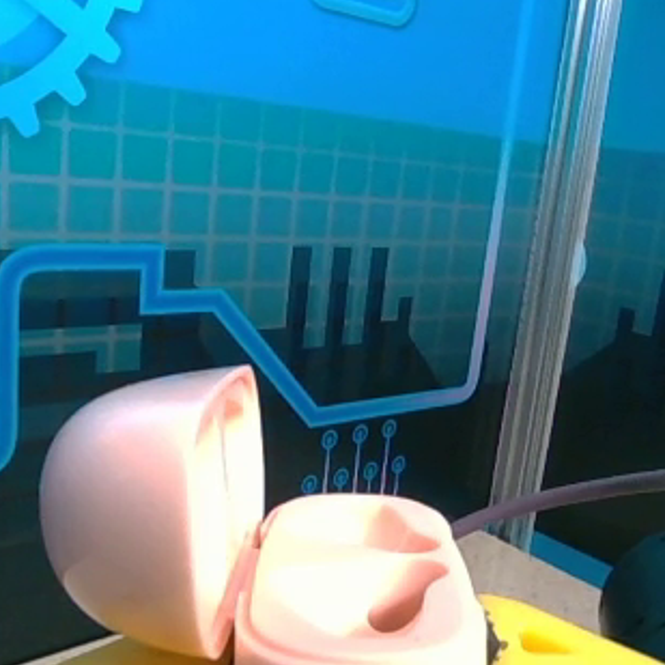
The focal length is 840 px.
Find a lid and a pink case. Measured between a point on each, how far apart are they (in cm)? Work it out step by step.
Lid: at (153, 480), depth ≈ 6.6 cm
Pink case: at (349, 603), depth ≈ 6.9 cm
Offset in the image plane ≈ 1.9 cm
Depth offset = 6.9 - 6.6 = 0.3 cm
Total distance = sqrt(offset in the image plane^2 + depth offset^2) = sqrt(1.9^2 + 0.3^2) = 1.9 cm
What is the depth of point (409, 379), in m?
0.794
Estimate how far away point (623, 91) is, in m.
0.810
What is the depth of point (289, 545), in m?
0.078
